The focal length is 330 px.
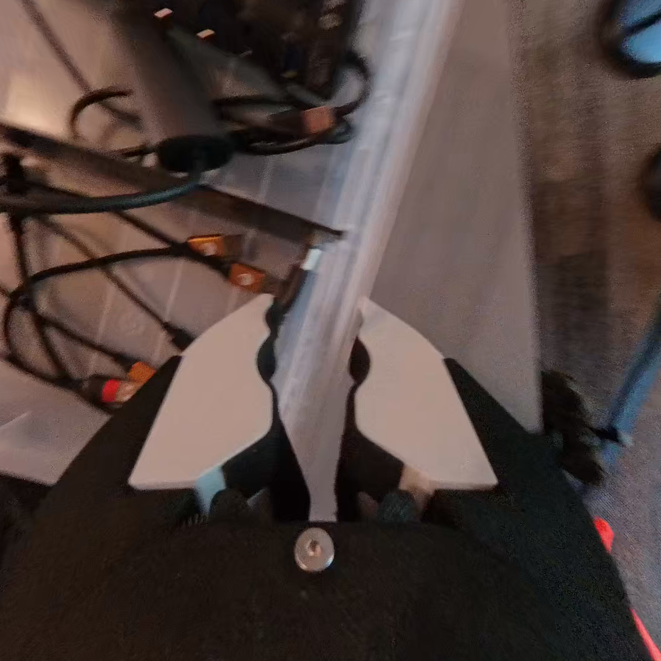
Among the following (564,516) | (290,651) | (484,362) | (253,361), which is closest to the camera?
(290,651)

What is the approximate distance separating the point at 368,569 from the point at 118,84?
0.25 meters

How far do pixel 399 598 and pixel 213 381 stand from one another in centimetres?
6.0

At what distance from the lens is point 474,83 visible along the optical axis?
193 mm

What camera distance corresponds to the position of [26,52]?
0.17 m

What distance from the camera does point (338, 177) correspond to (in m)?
0.19

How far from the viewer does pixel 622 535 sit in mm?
1093

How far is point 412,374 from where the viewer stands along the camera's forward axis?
0.09 m

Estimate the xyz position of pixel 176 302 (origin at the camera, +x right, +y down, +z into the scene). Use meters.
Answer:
(-0.093, -0.017, 0.194)

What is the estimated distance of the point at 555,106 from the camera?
2.980 feet

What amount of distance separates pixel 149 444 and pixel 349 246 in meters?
0.13

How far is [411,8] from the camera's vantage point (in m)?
0.17

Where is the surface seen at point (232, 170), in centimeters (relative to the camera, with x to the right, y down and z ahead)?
(-5.7, -9.3, 18.6)

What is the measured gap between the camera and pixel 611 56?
35.31 inches

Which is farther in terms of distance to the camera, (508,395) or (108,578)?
(508,395)

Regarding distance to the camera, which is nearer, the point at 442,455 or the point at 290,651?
the point at 290,651

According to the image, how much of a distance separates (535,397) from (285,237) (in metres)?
0.19

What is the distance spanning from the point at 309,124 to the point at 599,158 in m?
1.14

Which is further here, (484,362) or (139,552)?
(484,362)

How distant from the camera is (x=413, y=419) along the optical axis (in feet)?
0.25

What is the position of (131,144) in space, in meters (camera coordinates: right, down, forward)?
(-0.114, -0.106, 0.179)

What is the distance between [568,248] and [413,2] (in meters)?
1.01

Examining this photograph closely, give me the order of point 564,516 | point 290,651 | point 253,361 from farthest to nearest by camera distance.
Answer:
point 253,361 > point 564,516 > point 290,651
